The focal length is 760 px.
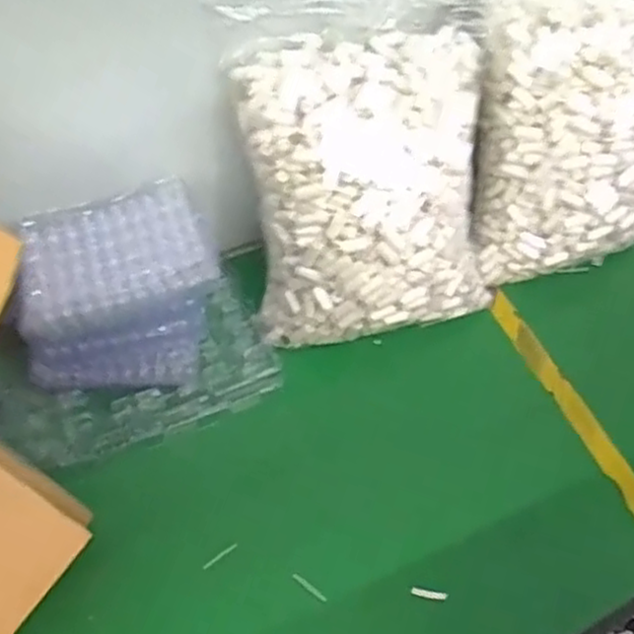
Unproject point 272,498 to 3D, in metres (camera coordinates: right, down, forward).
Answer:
(-0.070, 0.287, 1.195)

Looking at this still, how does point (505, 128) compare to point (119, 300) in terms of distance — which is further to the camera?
point (505, 128)

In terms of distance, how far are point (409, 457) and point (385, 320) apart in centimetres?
23.2

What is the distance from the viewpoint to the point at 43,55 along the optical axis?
42.73 inches

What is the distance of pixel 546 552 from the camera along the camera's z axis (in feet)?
3.610

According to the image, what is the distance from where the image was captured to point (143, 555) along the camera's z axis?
1138mm

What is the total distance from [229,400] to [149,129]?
0.461 m

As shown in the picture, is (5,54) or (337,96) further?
(337,96)

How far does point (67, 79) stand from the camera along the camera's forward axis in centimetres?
111.9

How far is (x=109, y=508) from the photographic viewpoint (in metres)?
1.164

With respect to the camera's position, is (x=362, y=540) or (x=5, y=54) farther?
(x=362, y=540)

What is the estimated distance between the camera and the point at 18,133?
3.663 ft

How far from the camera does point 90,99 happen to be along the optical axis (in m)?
1.148

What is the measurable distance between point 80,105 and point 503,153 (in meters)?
0.691

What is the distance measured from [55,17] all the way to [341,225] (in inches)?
19.81

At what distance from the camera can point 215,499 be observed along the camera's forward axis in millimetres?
1189

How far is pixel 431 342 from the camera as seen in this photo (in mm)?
1360

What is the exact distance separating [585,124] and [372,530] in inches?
28.67

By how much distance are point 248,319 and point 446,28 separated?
0.596 m

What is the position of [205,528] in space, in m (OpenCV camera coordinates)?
(-0.173, 0.329, 1.171)

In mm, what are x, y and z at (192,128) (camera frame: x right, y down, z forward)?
(-199, -301, 1211)
